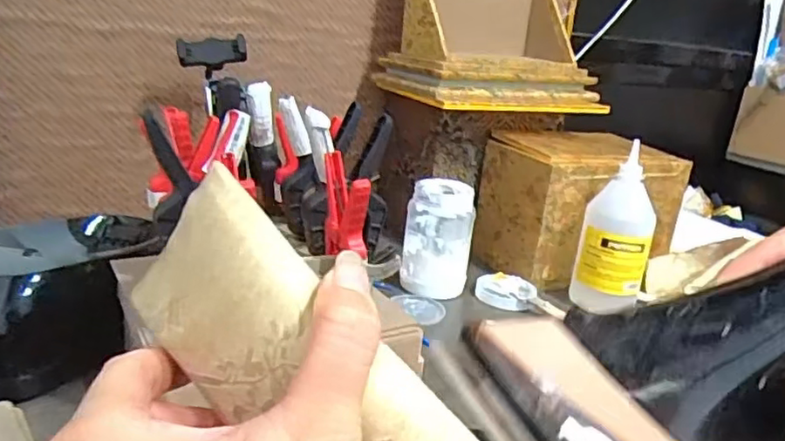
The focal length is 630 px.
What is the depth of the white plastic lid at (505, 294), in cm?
73.7
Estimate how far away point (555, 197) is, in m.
0.777
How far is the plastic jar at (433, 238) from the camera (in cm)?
73.8
